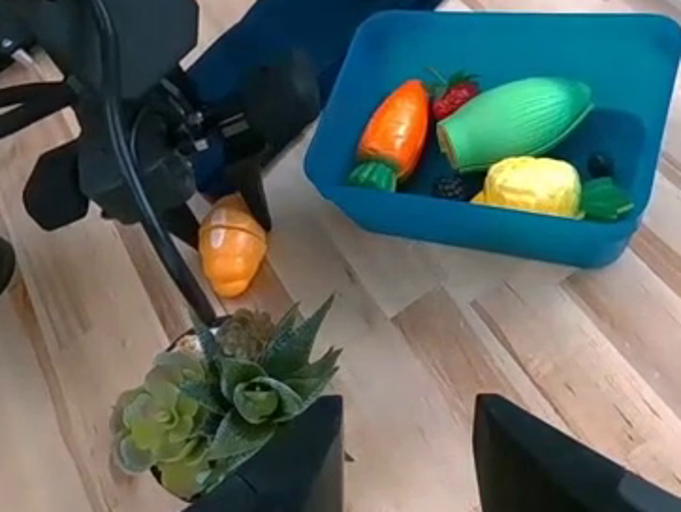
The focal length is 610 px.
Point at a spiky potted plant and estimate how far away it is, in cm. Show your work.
Location: (236, 381)
Edges: (131, 471), (300, 319)
Span in the image = sqrt((300 - 131)^2 + (471 - 319)^2) = 227 px
Actual span: about 11.6 cm
Depth = focal length * actual span / span in the image = 610 * 11.6 / 227 = 31.2 cm
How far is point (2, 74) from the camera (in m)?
0.60
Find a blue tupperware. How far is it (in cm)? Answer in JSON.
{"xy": [606, 49], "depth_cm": 34.0}
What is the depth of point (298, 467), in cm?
7.6
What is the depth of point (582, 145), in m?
0.37
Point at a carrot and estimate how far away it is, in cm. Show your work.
Location: (394, 134)
Edges: (368, 127), (424, 143)
Span in the image = sqrt((424 - 368)^2 + (143 - 127)^2) = 58 px
Actual span: about 3.7 cm
Depth = focal length * actual span / span in the image = 610 * 3.7 / 58 = 38.9 cm
